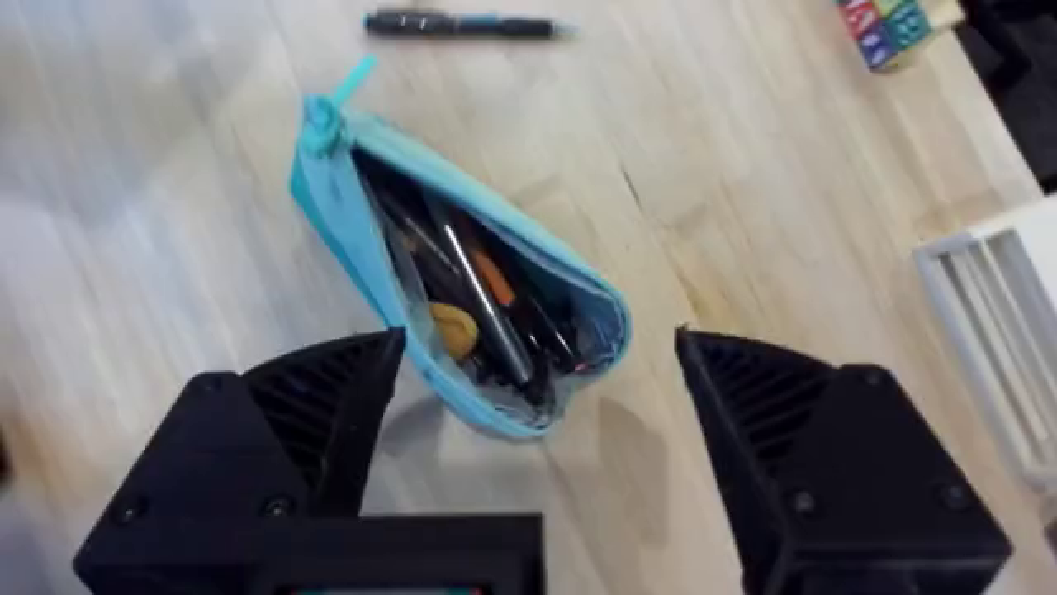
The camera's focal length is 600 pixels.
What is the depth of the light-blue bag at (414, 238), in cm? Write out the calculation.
Physical span ≈ 20.4 cm
Edges: (300, 132), (576, 389)
Apparent span = √((576 − 300)² + (389 − 132)²) = 377 px
Distance = focal length × physical span / apparent span = 600 × 20.4 / 377 = 32.5 cm
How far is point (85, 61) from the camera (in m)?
0.382
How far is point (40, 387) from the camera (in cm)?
34.9
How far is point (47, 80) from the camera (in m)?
0.377
